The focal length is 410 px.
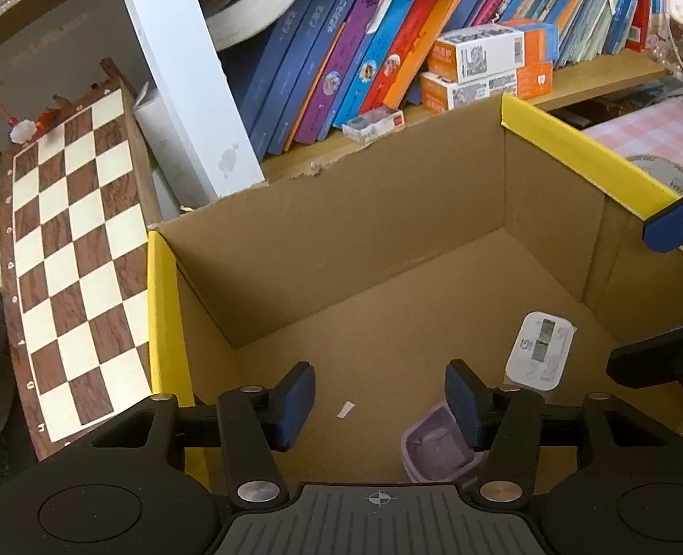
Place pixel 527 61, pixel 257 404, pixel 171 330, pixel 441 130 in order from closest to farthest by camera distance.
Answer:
pixel 257 404 < pixel 171 330 < pixel 441 130 < pixel 527 61

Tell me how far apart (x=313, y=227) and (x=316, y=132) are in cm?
17.9

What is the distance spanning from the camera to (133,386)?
0.23 m

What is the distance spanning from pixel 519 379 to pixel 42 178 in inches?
14.53

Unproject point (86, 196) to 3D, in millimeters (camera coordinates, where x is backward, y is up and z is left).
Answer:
(-264, 59, 192)

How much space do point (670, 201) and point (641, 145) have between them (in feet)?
1.00

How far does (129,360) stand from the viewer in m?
0.23

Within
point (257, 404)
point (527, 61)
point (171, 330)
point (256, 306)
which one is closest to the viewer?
point (257, 404)

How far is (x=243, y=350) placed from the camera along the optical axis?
292 millimetres

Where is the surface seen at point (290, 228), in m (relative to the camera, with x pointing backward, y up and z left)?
(-0.247, 0.029, 0.031)

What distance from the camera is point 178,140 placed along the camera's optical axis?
33.2 cm

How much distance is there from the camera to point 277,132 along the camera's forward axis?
38.2 centimetres

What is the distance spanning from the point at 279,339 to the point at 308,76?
9.58 inches

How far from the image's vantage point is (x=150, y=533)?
48 millimetres

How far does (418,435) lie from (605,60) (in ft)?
1.91

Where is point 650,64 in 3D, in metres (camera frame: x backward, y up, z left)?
(-0.425, 0.320, -0.450)

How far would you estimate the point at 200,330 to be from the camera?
0.23 m

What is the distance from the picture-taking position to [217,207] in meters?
0.22

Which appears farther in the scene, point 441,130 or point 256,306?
point 256,306

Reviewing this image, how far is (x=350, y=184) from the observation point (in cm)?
24.2

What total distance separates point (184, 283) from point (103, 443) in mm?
167

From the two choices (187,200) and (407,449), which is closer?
(407,449)

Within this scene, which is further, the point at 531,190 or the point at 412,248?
the point at 412,248
